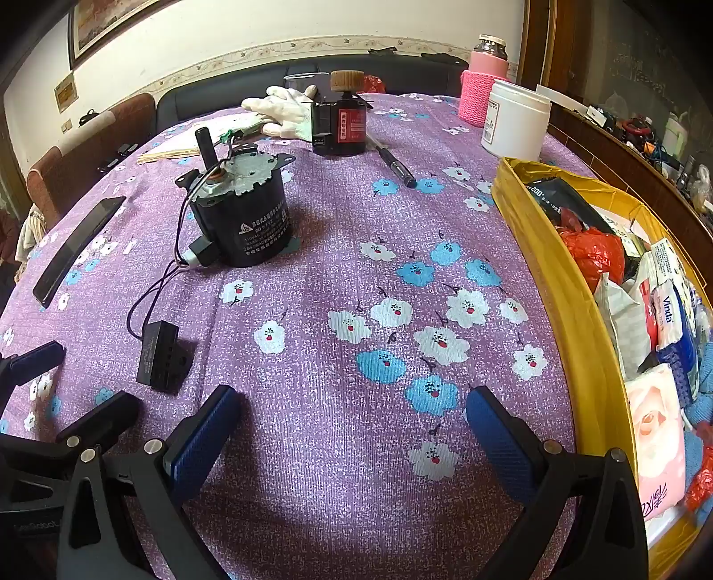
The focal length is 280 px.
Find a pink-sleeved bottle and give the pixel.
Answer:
[483, 84]

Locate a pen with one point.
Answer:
(396,167)

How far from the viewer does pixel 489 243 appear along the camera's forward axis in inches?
6.72

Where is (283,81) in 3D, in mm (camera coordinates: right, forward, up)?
(-344, 991, 1130)

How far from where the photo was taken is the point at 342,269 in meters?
0.154

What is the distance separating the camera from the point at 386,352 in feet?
0.404

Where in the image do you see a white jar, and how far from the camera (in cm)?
[517,120], 22.6 cm

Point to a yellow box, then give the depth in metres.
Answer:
(575, 312), 0.112 metres

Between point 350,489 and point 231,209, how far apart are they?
0.461 feet

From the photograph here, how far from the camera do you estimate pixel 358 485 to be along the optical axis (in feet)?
0.290

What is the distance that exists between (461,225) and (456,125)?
0.301m

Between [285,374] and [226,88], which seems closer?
[285,374]

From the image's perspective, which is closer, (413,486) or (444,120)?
(413,486)

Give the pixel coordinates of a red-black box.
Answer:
(340, 127)

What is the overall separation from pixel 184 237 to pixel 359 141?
0.187m

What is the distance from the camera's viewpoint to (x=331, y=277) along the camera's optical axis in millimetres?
151

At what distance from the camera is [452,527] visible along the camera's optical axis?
75mm

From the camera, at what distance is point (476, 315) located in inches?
5.28

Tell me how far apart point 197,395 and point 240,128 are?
13.40 inches

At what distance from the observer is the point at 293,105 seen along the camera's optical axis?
0.927 ft

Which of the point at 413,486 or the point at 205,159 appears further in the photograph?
the point at 205,159

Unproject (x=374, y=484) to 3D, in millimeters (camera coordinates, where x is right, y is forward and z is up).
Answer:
(9, 89, -67)
